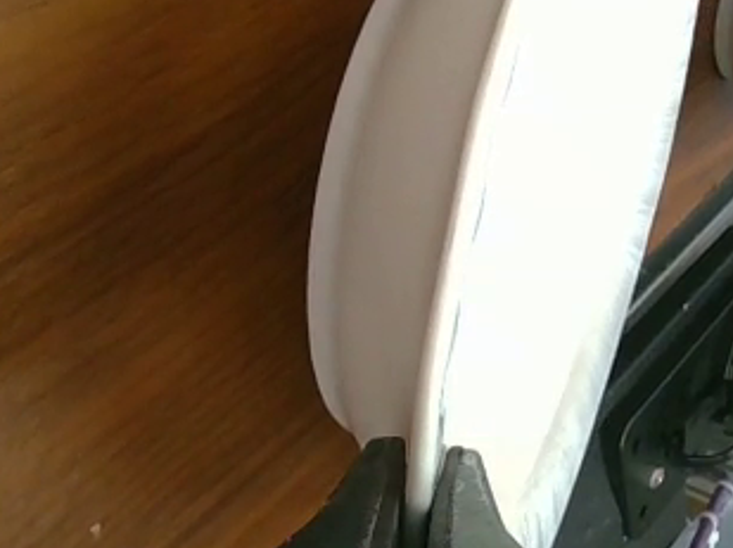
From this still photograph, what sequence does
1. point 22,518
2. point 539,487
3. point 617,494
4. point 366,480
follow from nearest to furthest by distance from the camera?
point 366,480 → point 22,518 → point 539,487 → point 617,494

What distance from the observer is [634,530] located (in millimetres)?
381

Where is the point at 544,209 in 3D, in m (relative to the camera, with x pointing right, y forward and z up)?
(0.048, 0.247, 0.017)

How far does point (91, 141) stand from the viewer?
0.178 meters

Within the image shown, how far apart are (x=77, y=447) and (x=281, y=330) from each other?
0.054m

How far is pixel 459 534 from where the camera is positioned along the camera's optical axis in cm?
10.1

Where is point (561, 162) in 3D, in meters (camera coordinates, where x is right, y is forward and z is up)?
(0.053, 0.246, 0.030)

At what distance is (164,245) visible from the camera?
19.5 centimetres

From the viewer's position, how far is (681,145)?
1.129 feet

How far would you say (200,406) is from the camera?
8.37 inches

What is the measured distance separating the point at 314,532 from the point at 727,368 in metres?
0.329

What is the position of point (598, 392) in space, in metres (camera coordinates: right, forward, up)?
(0.069, 0.269, -0.035)

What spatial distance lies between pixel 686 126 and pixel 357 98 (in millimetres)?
225

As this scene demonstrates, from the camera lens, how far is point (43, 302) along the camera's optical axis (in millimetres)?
180

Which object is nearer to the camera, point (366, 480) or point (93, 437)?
point (366, 480)

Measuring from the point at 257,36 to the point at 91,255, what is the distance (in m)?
0.056

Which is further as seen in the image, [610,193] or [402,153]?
[610,193]

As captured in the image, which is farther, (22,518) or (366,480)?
(22,518)

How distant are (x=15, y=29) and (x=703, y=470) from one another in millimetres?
371

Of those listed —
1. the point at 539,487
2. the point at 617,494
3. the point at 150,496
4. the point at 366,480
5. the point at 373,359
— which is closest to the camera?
the point at 366,480

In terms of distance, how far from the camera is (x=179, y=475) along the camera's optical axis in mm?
213

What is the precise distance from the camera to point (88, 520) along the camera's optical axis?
0.199m

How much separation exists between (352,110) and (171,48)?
0.156 ft
